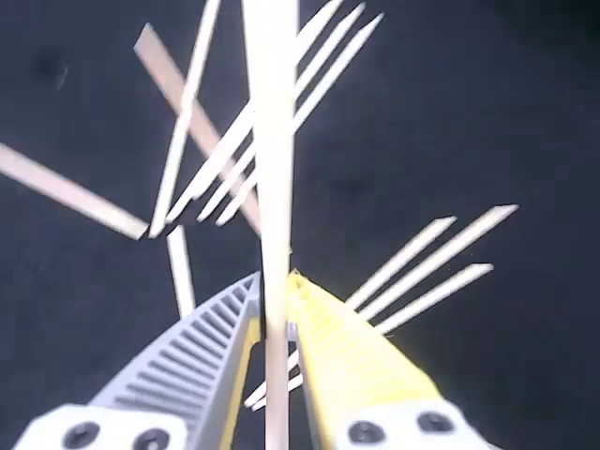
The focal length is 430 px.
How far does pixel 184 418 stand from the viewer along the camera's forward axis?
77 mm

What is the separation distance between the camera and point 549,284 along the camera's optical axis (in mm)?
326

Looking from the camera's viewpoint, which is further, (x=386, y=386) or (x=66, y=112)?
(x=66, y=112)

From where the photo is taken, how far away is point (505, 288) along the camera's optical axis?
322mm

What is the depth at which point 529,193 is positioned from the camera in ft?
1.10

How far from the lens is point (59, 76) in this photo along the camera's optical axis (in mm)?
313

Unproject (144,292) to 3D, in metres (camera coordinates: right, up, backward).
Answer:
(-0.100, -0.051, -0.296)

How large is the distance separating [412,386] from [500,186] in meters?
0.29

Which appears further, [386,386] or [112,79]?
[112,79]

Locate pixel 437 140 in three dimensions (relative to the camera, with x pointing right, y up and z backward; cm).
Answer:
(11.6, 6.2, -33.5)

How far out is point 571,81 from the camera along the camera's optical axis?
0.36 m

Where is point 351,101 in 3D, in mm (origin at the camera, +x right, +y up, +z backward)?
(48, 92, -332)

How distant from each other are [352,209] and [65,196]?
0.21 meters

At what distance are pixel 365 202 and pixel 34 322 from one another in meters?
0.24

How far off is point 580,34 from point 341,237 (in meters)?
0.28

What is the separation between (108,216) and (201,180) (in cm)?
6.9

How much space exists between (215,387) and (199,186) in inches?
9.39

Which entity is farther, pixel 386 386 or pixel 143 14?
pixel 143 14

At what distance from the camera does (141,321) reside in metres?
0.29

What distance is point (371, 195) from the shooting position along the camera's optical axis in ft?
1.06

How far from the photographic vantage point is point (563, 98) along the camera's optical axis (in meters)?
0.35
